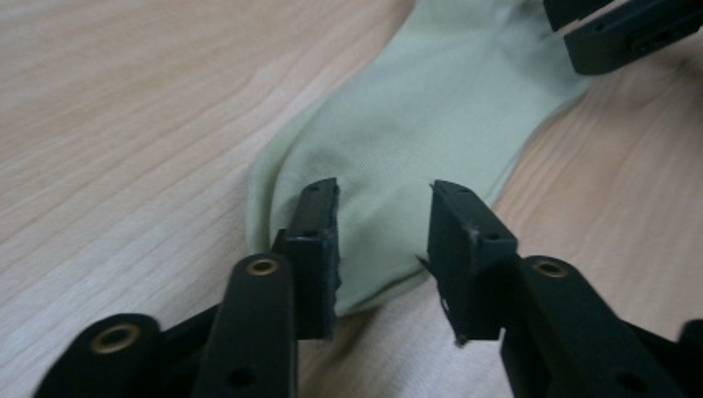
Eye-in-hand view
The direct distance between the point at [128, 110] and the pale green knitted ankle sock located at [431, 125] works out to 4.5 inches.
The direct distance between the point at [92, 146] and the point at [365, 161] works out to 3.7 inches.
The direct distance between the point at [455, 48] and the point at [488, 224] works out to 4.5 inches.
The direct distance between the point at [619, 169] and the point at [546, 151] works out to 1.4 inches.
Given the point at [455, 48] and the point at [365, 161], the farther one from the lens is the point at [455, 48].
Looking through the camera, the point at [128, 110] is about 5.1 inches away.
